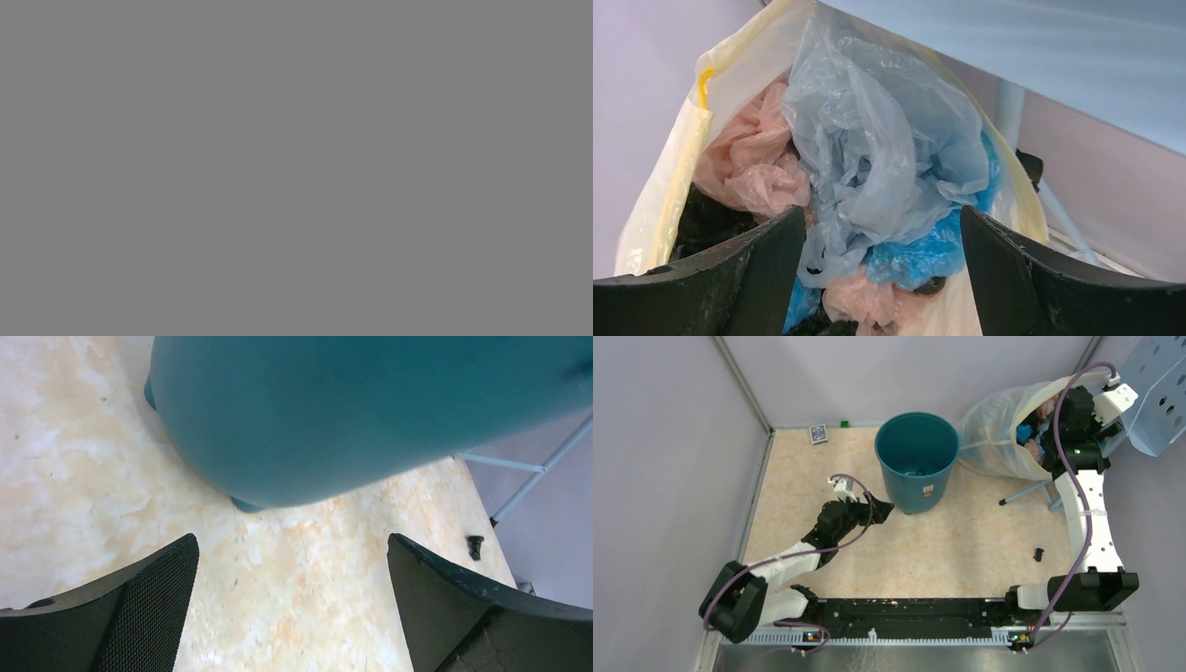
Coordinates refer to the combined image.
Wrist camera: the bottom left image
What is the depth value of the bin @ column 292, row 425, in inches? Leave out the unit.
6.8
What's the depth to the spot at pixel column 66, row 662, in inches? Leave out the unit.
2.5
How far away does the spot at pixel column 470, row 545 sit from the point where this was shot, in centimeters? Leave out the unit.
57.0
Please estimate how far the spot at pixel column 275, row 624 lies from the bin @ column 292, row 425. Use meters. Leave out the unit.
0.183
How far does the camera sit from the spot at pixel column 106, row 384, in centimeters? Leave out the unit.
25.0
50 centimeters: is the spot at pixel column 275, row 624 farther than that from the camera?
No.
